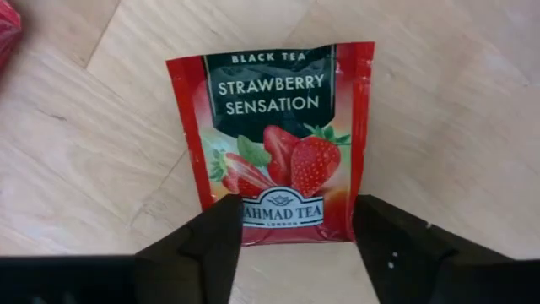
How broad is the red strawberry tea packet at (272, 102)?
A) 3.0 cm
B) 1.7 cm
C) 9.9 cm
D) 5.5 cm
D)
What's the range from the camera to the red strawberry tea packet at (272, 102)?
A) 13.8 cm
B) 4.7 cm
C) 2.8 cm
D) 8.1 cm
D)
